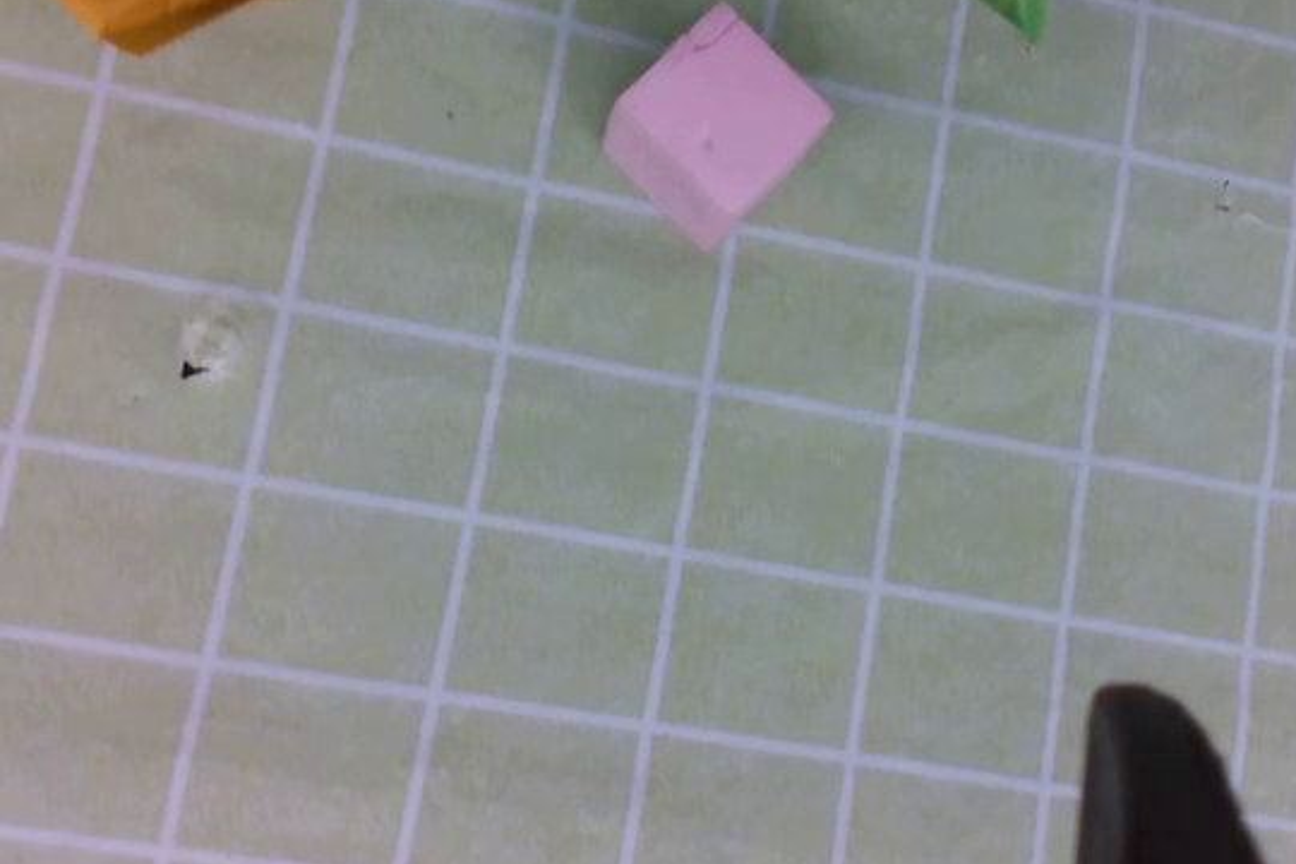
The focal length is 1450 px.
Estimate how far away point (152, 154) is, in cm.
32.4
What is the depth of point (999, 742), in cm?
34.4
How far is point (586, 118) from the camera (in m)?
0.344
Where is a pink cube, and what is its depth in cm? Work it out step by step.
Position in the image: (716, 123)
Endpoints: (647, 193), (780, 60)
Span in pixels = √((780 - 647)² + (193 - 60)²) = 188 px
Physical span ≈ 4.4 cm
Depth = focal length × physical span / span in pixels = 1450 × 4.4 / 188 = 33.9 cm
